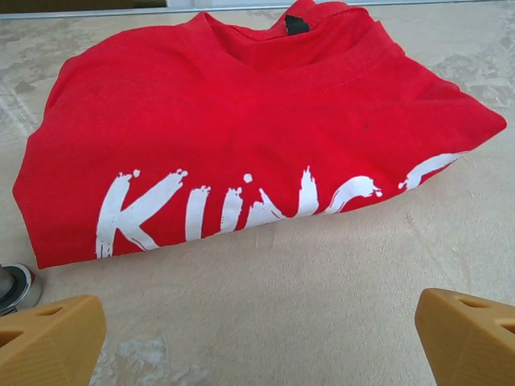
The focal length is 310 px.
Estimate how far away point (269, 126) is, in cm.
18.1
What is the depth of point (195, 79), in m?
0.21
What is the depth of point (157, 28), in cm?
22.5
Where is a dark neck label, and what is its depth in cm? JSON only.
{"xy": [296, 24], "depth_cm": 21.9}
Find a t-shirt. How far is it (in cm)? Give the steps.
Position in the image: (241, 129)
Opposite edges: (23, 162), (442, 79)
Size in the image = √((442 − 23)² + (162 − 79)²) = 427 px
Real size ≈ 24.7 cm
Distance = focal length × real size ÷ size in the image = 310 × 24.7 ÷ 427 = 17.9 cm
